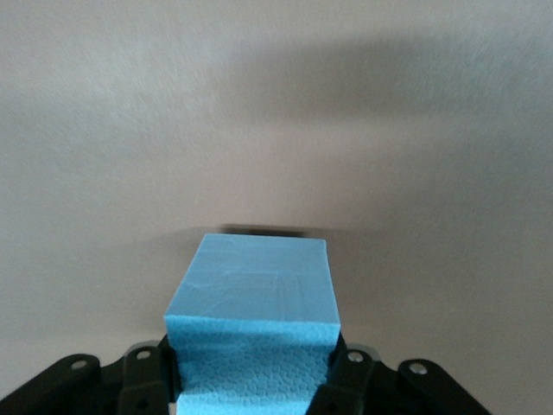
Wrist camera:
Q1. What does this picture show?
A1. It shows a black gripper with a light blue block between its jaws, in front of a plain greyish surface.

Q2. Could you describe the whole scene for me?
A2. A light blue block with a textured, pitted front face sits between the black jaws of a gripper at the bottom of the view. Behind it is a plain greyish surface with soft shadows and a faint sheen. Nothing else is clearly visible around it.

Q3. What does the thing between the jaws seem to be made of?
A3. It looks like it's made of foam.

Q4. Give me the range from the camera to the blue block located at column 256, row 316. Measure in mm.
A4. 112 millimeters

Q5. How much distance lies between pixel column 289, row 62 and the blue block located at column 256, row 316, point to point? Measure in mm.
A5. 108 millimeters

